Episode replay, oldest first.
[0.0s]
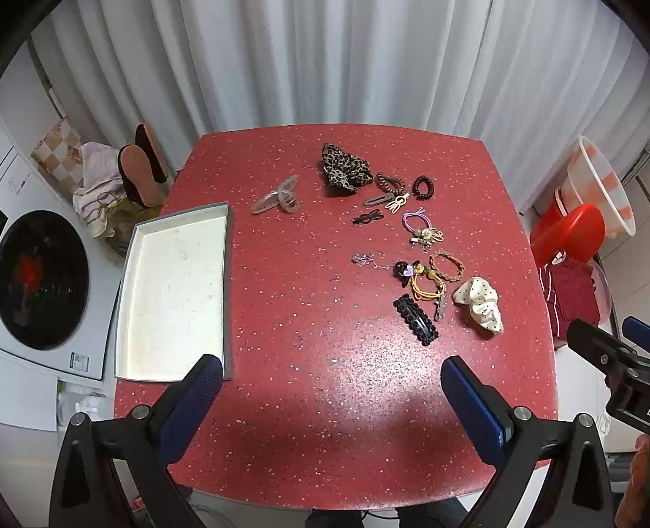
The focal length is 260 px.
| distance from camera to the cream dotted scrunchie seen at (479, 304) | 12 in |
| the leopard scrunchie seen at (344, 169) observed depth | 18 in |
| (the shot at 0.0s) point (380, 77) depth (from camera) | 24 in |
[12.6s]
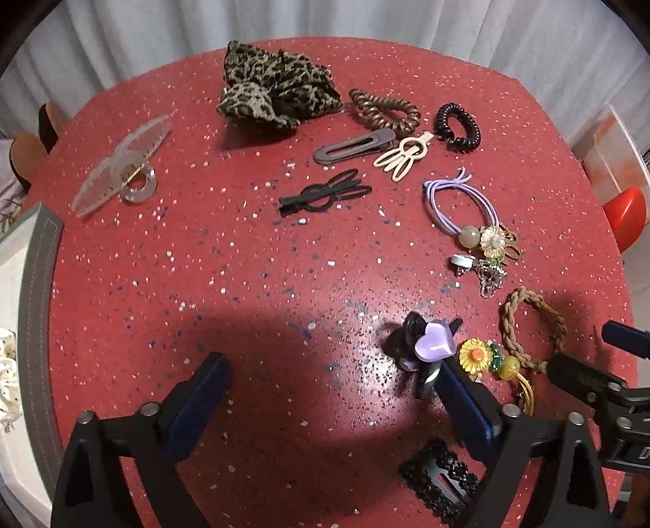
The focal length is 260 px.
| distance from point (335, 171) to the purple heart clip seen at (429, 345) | 5 in |
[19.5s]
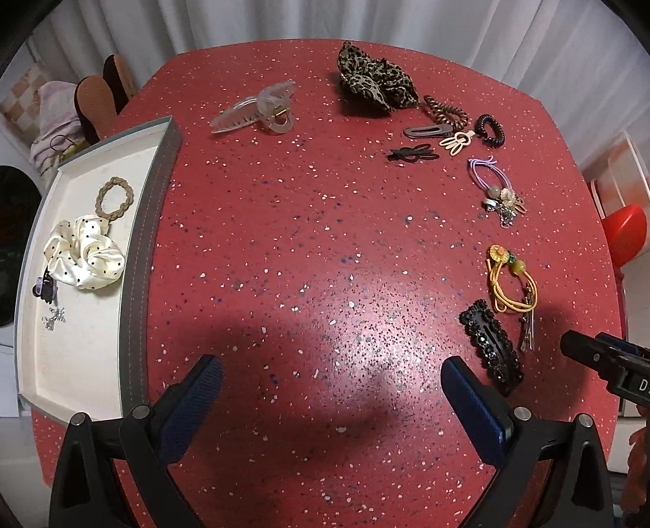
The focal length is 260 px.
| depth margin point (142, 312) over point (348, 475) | 1 in |
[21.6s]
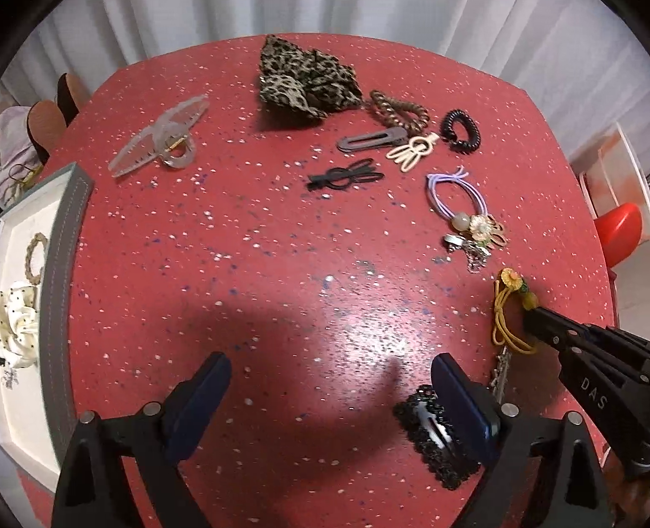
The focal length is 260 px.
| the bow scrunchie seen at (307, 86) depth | 7 in |
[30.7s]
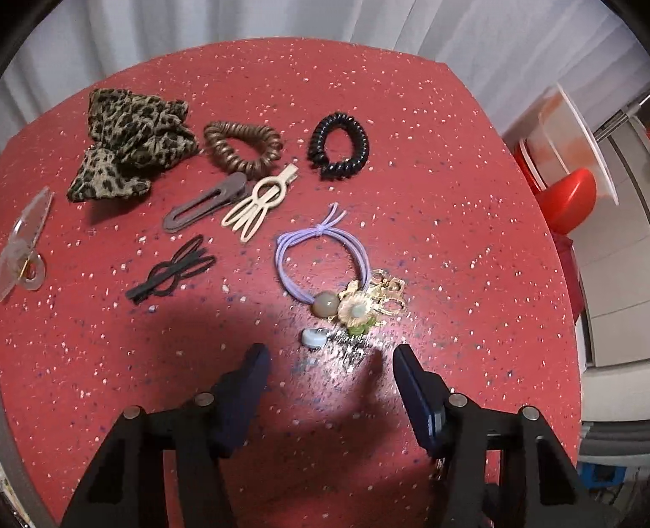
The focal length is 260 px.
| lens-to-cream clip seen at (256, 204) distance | 6 in |
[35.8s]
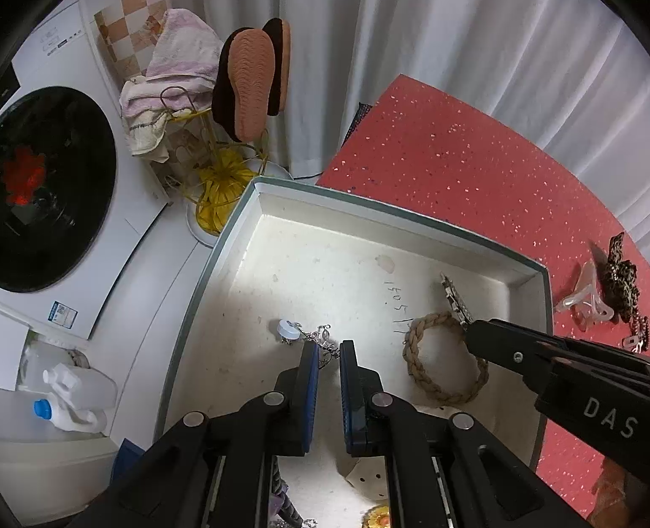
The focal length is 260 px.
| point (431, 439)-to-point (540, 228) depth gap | 5 in |
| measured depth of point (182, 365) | 4 in |
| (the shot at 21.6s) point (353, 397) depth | 5 in |
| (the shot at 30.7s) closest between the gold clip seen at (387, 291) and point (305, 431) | point (305, 431) |
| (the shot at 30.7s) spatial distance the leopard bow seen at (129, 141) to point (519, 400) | 13 in |
